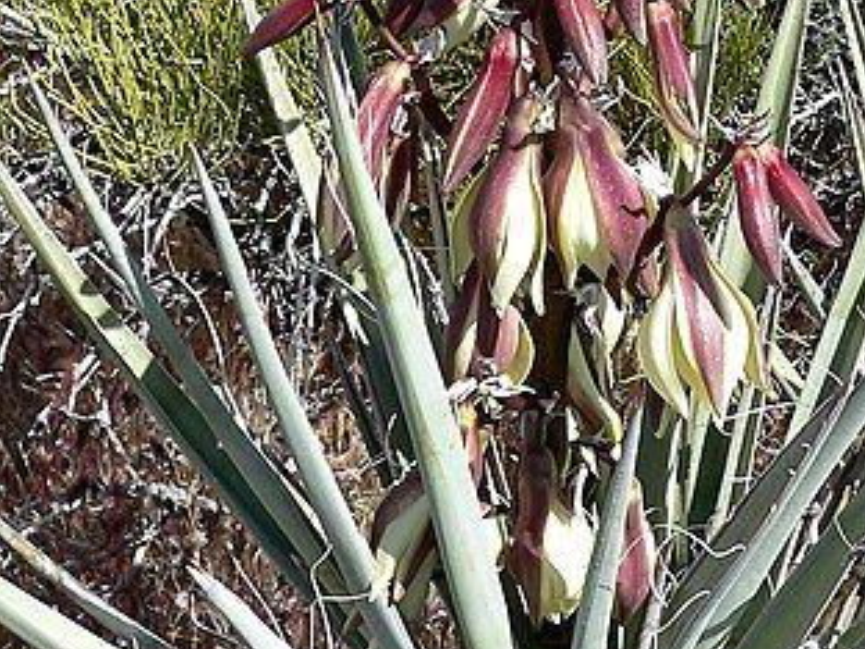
Q: Confirm or deny: the drooping flower located at (697,325) is wider than 30 mm.
A. Yes
B. No
A: A
Q: the purple-red flower bud located at (511,212), width
A. 120 mm
B. 46 mm
C. 28 mm
D. 74 mm
A: C
Q: The drooping flower located at (697,325) — how long is it?
A. 51 mm
B. 36 mm
C. 73 mm
A: C
Q: Distance from the flowering stalk located at (547,70) to the purple-red flower bud located at (511,212)?
A. 39 mm
B. 63 mm
A: B
Q: What's the depth to the drooping flower located at (697,325)?
A. 1679 mm
B. 929 mm
A: B
Q: how long is the purple-red flower bud located at (511,212) actually, not in the image
A. 127 mm
B. 225 mm
C. 72 mm
A: C
